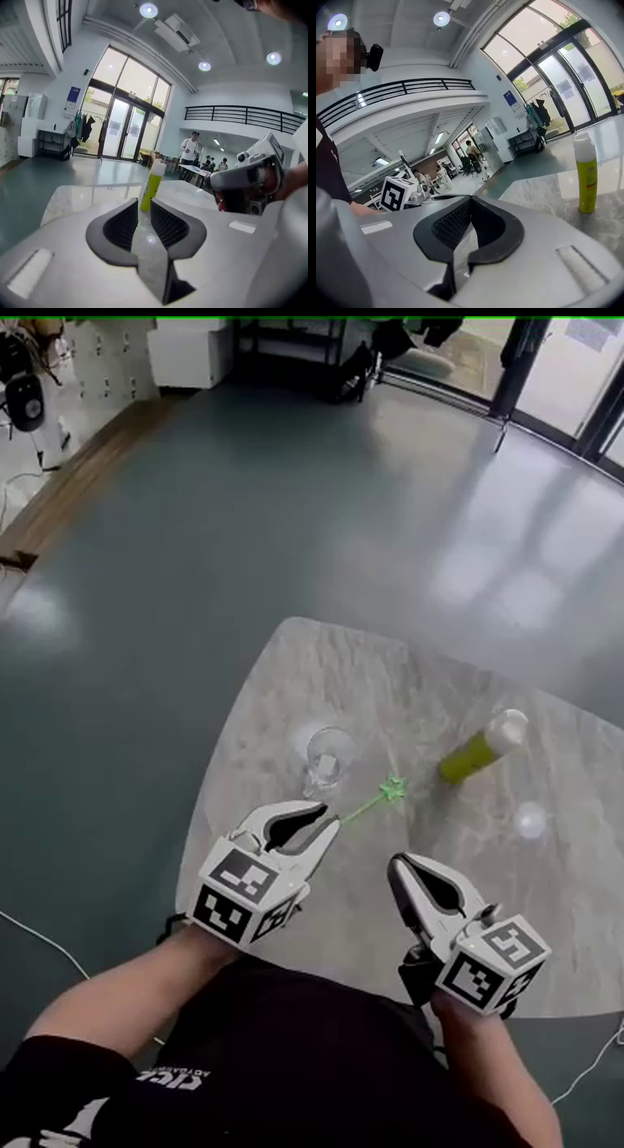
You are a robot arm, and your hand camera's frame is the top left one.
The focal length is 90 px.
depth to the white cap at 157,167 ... 37.3 centimeters
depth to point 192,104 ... 470.3 centimeters
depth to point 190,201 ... 60.9 centimeters
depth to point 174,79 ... 396.5 centimeters
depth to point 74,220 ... 19.8 centimeters
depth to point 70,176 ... 135.2 centimeters
